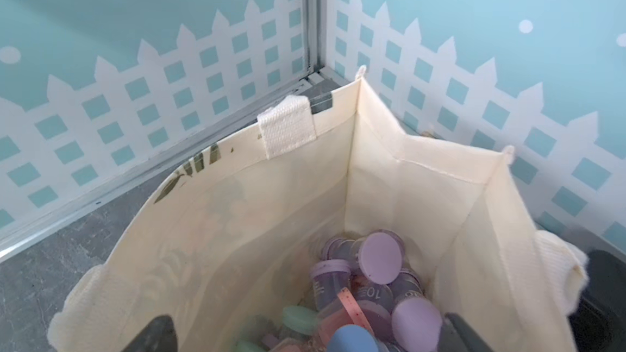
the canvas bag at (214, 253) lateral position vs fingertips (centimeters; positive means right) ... -7.0
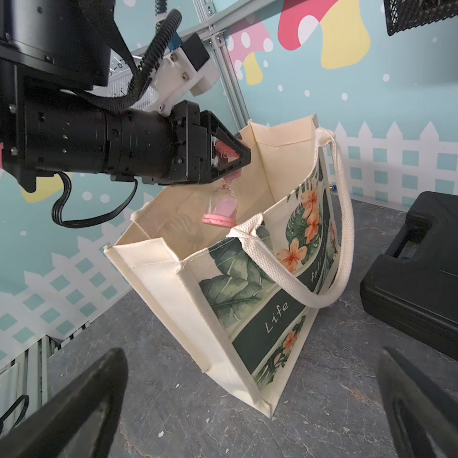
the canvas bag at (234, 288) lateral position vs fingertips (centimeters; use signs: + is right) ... -2.0
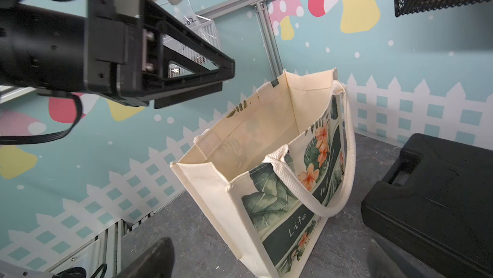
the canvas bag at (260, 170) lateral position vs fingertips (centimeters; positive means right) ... -1.3
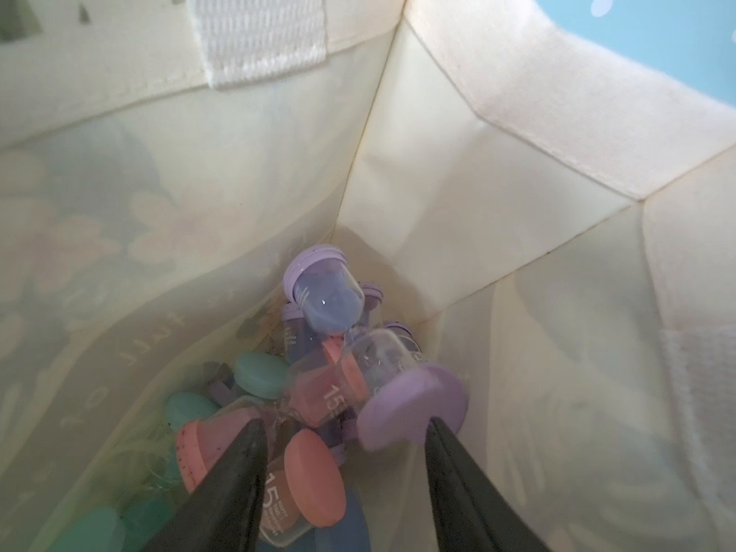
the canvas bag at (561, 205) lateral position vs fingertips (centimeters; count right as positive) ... +6.9
